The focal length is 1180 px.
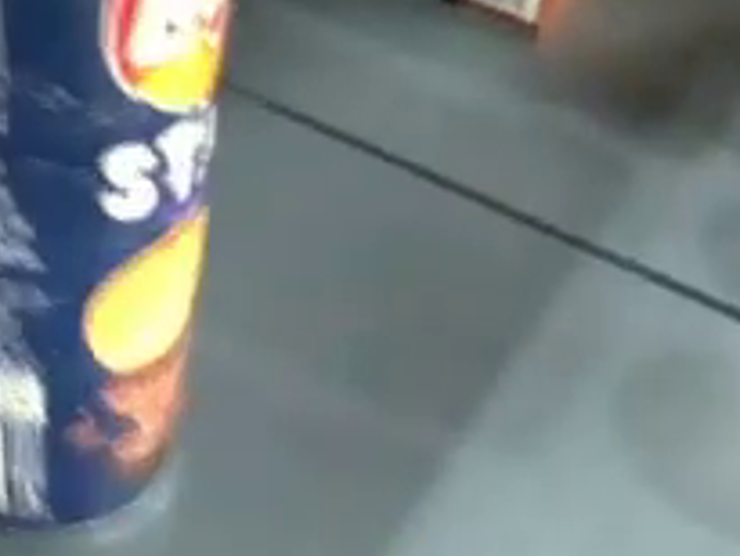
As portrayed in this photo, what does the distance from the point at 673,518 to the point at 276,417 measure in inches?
4.81

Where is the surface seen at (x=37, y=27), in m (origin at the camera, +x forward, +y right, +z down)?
(0.218, -0.062, -0.047)

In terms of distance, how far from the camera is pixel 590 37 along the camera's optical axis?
539 millimetres

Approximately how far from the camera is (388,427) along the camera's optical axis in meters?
0.367

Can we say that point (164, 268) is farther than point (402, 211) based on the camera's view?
No

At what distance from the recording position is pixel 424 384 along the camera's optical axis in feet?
1.254

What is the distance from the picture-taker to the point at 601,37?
0.540 m

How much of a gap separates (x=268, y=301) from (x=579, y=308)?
106mm

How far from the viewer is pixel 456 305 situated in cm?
41.0

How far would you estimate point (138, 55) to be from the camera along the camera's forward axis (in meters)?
0.229

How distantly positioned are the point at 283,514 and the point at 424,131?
18.8 cm

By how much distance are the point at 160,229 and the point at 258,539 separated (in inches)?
4.33

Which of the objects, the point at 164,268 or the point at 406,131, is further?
the point at 406,131

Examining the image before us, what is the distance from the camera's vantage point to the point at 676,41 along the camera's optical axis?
0.548 metres

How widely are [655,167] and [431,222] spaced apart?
3.94 inches

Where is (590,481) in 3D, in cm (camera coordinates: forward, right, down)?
(36.6, 6.5, 6.2)

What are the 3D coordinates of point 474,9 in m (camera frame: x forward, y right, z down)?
(0.539, 0.043, -0.117)

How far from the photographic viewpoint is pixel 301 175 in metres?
0.443

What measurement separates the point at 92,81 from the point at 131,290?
5.7 cm

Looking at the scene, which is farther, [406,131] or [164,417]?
[406,131]

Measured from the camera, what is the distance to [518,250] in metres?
0.434
